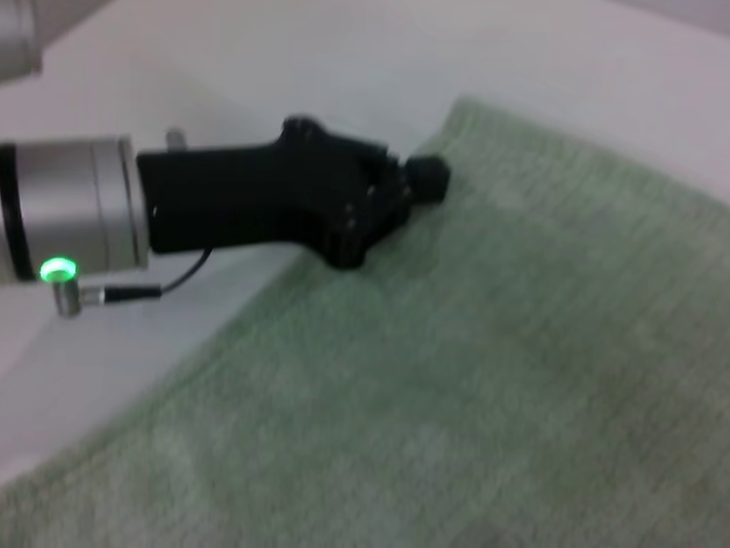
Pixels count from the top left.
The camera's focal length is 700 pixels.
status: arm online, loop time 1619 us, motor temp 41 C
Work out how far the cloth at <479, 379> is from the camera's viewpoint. 29.2 cm
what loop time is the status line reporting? The reported loop time is 1619 us.
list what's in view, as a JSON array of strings ["green towel", "silver robot arm", "black gripper", "black cable", "green indicator light", "white surface"]
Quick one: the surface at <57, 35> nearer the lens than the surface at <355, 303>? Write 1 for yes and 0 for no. 0
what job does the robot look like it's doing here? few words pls Handling or folding a towel
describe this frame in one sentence A silver robot arm with a black gripper reaches over the edge of a green towel spread on a white surface, in a slightly blurry view.
